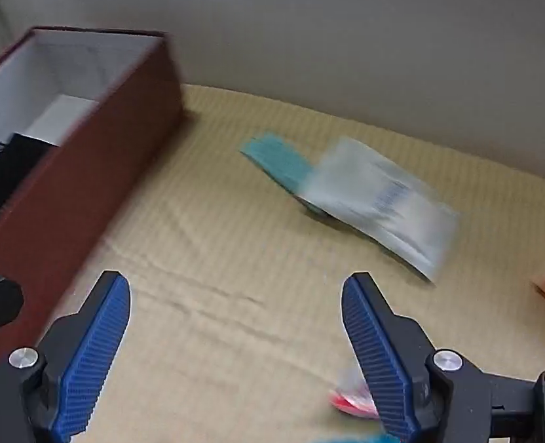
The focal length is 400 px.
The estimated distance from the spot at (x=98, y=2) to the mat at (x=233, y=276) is 0.328 meters.
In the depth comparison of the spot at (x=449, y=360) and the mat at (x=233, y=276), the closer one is the spot at (x=449, y=360).
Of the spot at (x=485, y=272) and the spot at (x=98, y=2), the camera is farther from the spot at (x=98, y=2).
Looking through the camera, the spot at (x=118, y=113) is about 0.286 meters away.
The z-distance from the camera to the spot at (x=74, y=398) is 0.071 meters.
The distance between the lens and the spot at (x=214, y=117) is 0.384 meters.
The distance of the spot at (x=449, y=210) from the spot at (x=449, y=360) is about 0.245 meters.
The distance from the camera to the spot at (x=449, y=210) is 0.299 meters.
